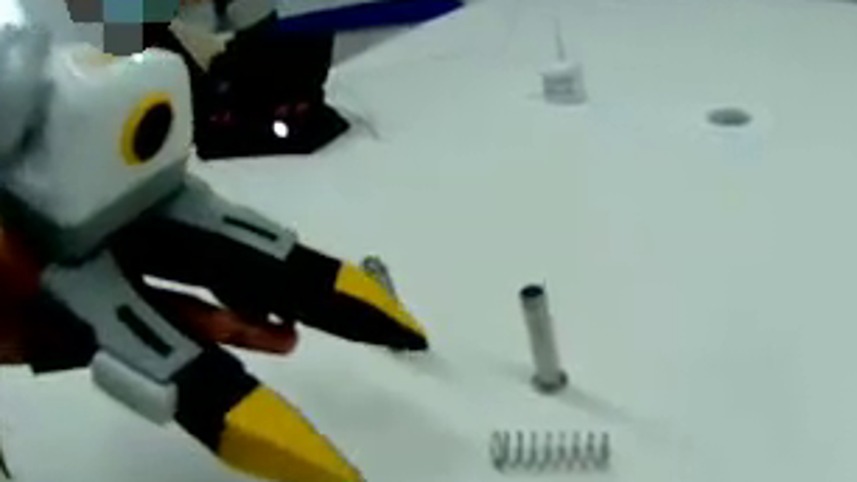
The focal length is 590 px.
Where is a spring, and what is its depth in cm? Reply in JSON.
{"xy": [513, 449], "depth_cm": 25.2}
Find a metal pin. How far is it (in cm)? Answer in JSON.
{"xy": [550, 379], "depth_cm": 27.4}
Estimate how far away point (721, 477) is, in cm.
21.5
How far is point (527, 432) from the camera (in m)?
0.260
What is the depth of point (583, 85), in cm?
55.9
